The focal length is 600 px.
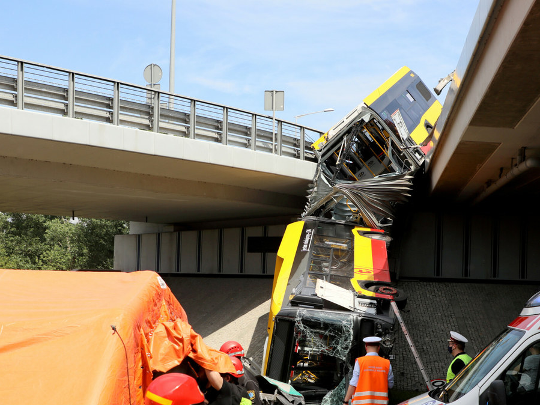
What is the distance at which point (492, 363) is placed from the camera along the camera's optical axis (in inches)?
210

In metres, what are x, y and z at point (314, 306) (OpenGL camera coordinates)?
(0.73, -1.70, -9.86)

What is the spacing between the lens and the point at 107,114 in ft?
51.3

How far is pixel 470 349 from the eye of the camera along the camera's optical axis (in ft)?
46.0

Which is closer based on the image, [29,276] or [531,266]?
[29,276]

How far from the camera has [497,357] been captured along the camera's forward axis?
17.5 ft

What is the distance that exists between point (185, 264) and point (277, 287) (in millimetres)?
21096

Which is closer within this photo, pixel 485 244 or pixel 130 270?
pixel 485 244

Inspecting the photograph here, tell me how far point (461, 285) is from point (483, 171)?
5.44m

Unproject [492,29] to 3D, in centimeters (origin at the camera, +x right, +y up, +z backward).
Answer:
(276, 215, -733)

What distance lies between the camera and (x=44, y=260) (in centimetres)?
4839

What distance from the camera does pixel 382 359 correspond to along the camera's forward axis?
7.22 meters

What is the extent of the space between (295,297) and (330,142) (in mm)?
8528

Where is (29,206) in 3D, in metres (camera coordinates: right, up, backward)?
(-10.02, -0.16, -25.98)

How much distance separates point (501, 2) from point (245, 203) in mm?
16435

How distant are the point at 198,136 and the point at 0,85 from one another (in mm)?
5324

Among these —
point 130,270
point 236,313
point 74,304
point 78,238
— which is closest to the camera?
point 74,304

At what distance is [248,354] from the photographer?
15.7 metres

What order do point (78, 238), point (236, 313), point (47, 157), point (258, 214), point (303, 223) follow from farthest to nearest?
1. point (78, 238)
2. point (258, 214)
3. point (236, 313)
4. point (47, 157)
5. point (303, 223)

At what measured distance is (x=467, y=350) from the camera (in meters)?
13.9

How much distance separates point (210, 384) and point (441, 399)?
7.47 ft

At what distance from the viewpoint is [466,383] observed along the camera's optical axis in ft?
18.1
